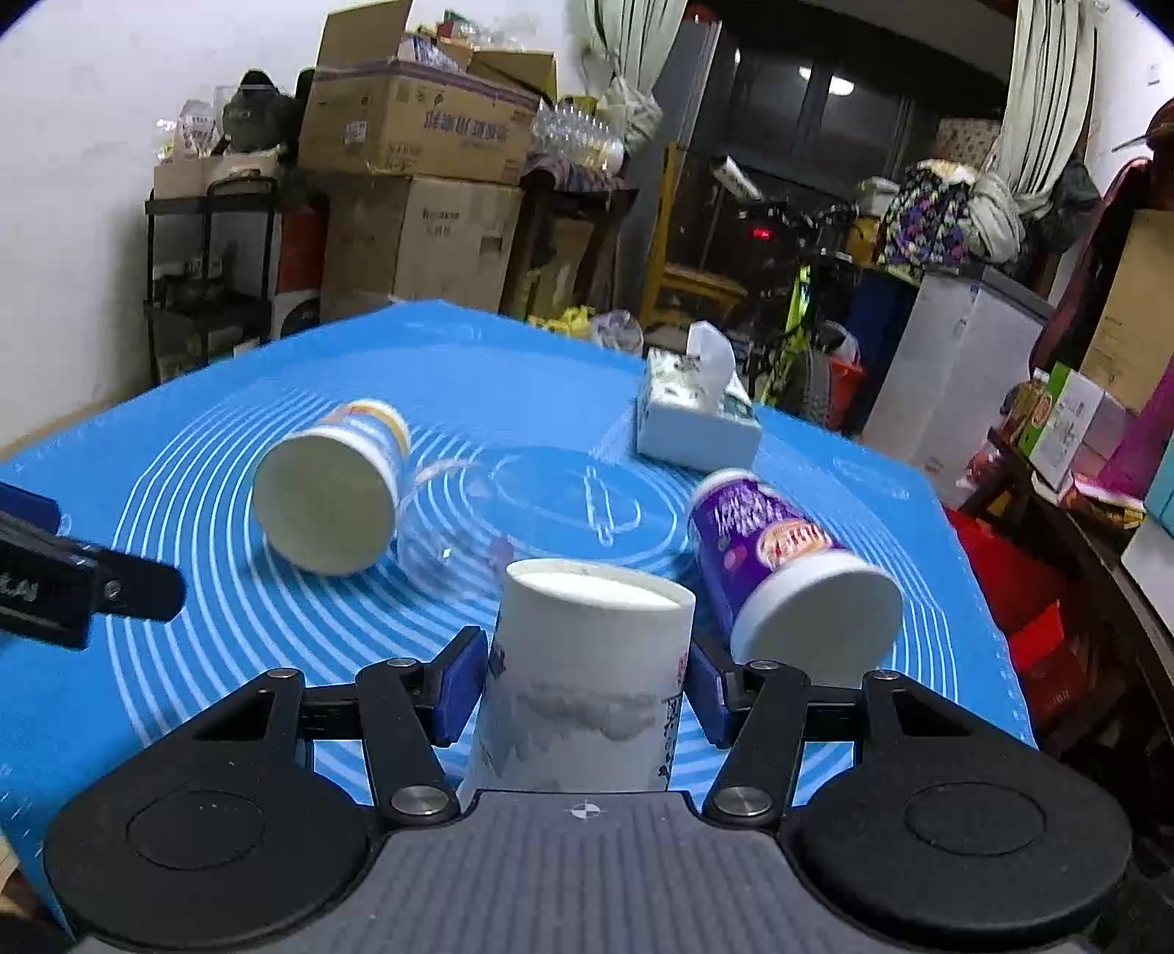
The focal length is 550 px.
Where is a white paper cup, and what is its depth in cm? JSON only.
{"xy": [580, 704], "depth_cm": 10.5}
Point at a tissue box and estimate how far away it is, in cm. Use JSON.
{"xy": [674, 425], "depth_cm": 39.4}
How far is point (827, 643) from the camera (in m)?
0.204
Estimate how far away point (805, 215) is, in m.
1.236
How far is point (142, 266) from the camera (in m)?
0.873
